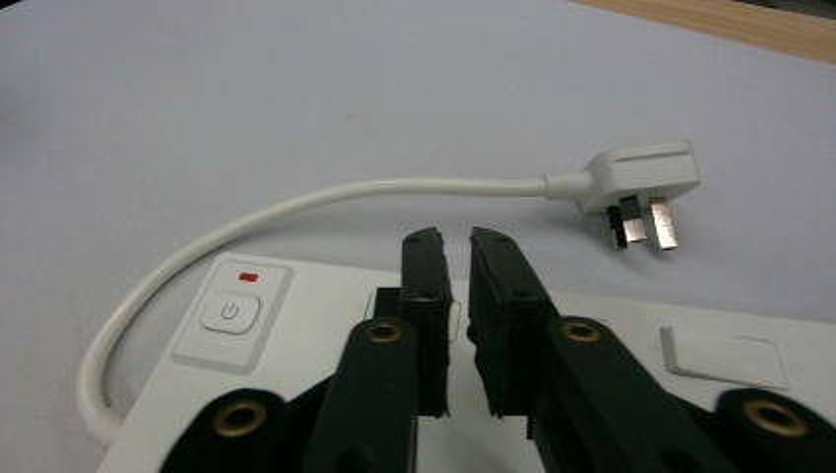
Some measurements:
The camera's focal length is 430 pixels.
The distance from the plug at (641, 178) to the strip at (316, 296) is 121 millimeters.
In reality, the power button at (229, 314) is 13 millimeters wide.
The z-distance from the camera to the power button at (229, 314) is 139 millimeters.
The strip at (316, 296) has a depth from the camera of 143 millimeters.
